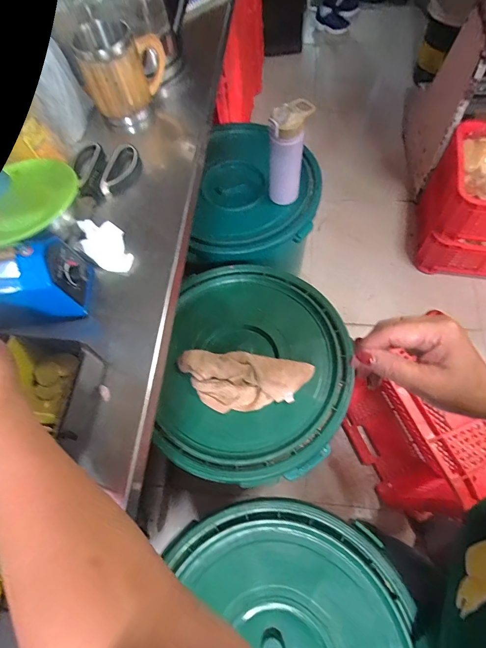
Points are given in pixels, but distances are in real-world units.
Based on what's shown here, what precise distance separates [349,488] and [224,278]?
0.744 m

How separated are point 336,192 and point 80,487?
146.3cm

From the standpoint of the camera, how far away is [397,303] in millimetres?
1274

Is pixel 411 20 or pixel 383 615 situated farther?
pixel 411 20

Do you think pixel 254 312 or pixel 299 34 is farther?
pixel 299 34

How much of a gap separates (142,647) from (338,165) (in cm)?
156.3

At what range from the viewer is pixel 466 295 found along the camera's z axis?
1278 millimetres

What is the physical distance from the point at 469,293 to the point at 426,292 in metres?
0.144

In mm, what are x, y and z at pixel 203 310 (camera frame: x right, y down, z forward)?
(-85, -29, 767)

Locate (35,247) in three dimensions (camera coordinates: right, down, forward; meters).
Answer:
(-0.213, -0.078, 0.361)

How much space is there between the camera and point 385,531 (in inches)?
39.61

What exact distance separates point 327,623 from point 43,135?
80.4cm

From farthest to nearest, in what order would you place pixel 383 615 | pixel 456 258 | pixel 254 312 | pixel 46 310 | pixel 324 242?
1. pixel 324 242
2. pixel 456 258
3. pixel 254 312
4. pixel 383 615
5. pixel 46 310

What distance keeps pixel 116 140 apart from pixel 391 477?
1104mm

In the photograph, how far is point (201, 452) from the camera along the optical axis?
2.082 feet

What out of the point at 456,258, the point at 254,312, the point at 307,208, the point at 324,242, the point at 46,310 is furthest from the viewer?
the point at 324,242

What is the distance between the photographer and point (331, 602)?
54.2 cm

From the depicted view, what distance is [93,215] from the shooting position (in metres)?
0.498

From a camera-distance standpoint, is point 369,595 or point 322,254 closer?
point 369,595

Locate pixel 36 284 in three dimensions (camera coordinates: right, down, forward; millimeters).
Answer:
(-215, -41, 367)

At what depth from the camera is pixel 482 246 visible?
1169 millimetres

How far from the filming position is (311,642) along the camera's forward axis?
1.725ft

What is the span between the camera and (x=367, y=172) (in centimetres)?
144.8
